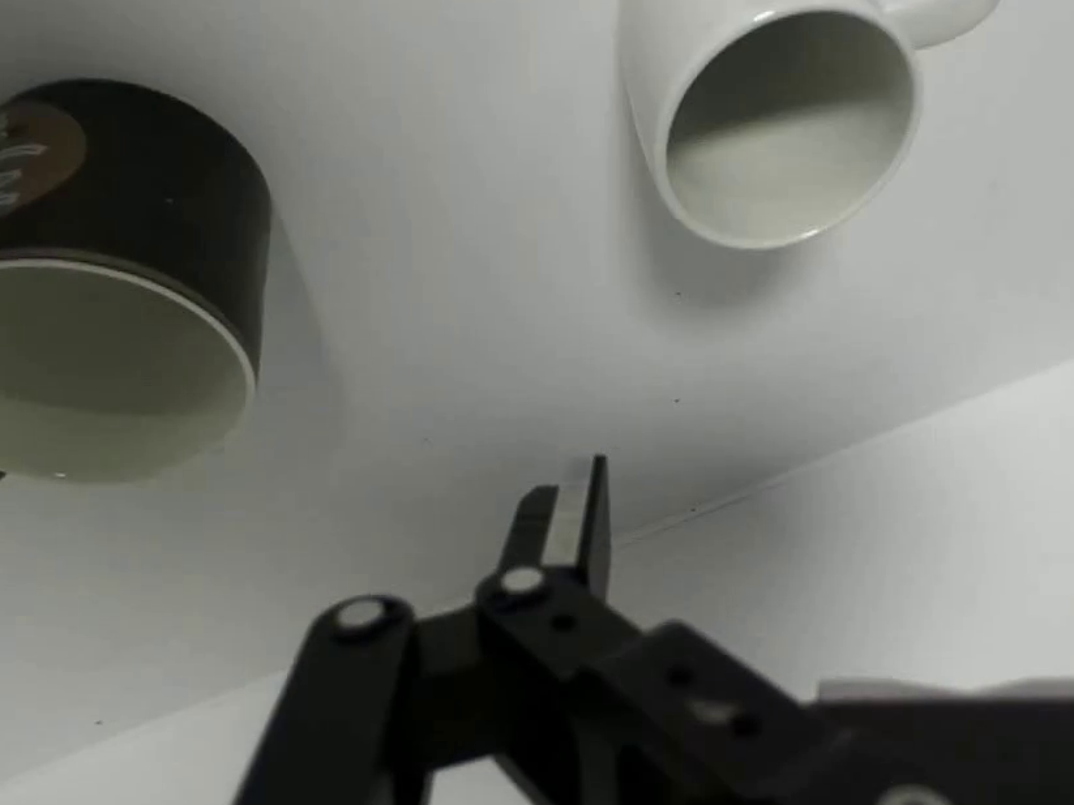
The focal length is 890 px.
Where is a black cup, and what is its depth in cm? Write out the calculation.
Pixel: (150, 193)
Edges: (53, 478), (88, 79)
Size in pixels = sqrt((88 - 53)^2 + (478 - 79)^2) = 401 px
Real size ≈ 12.1 cm
Distance from the camera = focal length * real size / size in pixels = 890 * 12.1 / 401 = 26.9 cm
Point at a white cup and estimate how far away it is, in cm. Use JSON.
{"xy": [697, 37], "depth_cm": 20.9}
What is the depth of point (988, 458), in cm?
49.7
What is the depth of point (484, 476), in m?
0.461
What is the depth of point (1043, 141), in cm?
38.2
